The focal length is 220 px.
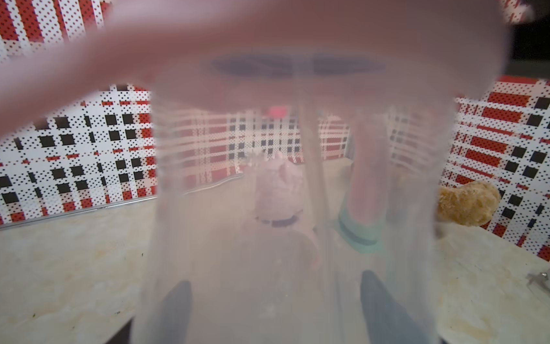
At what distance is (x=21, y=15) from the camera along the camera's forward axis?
0.344 meters

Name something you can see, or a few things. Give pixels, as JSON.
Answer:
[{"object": "smooth clear bottle", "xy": [263, 233]}]

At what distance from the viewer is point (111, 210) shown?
47.1cm

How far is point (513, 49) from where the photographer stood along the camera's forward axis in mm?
79

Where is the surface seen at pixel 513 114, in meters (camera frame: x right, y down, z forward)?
(0.543, -0.123, 0.490)

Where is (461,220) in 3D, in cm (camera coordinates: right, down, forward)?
(34.7, 8.3, 40.9)

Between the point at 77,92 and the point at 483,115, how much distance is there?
756 millimetres

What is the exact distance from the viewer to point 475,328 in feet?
0.989

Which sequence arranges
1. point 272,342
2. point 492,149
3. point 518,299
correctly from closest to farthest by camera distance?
point 272,342, point 518,299, point 492,149

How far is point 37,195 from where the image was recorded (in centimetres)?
45.7

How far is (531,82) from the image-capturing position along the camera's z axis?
0.460m

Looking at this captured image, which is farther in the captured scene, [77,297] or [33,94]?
[77,297]

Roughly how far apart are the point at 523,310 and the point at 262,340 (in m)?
0.482

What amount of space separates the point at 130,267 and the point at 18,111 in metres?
0.326

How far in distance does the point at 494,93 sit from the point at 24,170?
1.035 meters

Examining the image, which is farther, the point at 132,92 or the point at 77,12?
the point at 132,92

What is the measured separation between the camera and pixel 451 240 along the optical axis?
1.502 feet

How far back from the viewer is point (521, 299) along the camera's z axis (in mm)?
346
